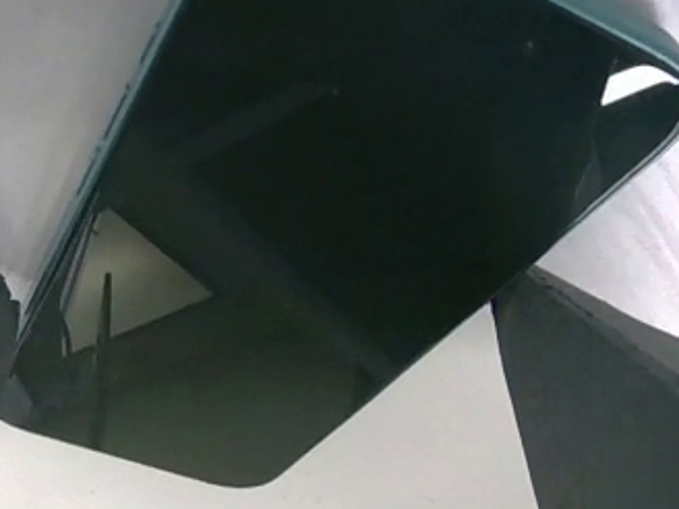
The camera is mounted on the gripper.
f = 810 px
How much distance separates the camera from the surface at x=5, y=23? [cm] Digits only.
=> 11.0
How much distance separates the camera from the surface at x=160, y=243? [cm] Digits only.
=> 13.7
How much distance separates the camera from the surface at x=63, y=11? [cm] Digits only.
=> 10.9
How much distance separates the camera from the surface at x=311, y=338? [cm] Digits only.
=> 15.4
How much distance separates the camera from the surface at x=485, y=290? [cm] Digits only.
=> 14.5
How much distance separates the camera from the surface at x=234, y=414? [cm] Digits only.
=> 17.5
